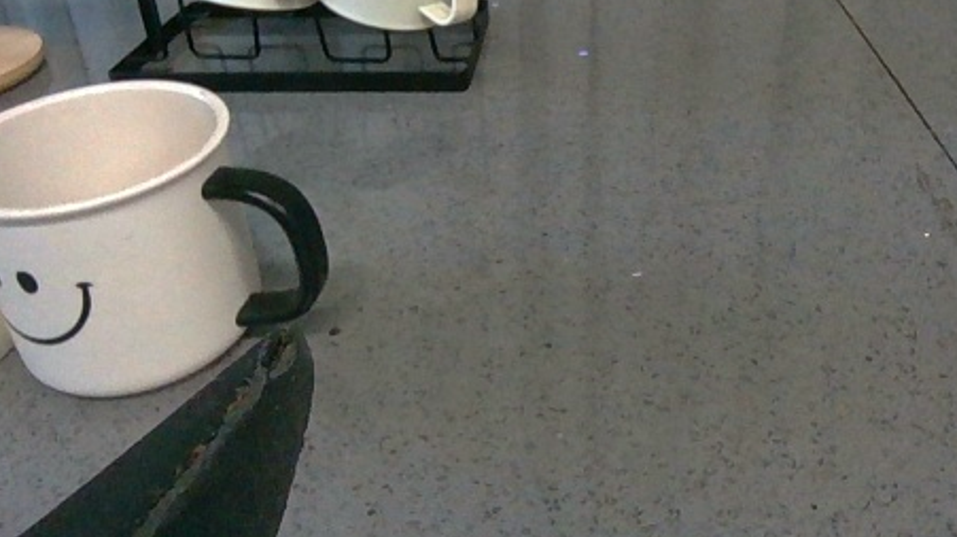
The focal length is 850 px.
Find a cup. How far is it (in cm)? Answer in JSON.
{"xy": [94, 243], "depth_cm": 26.4}
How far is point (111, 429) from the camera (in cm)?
29.1
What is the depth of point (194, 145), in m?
0.321
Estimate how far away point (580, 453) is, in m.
0.280
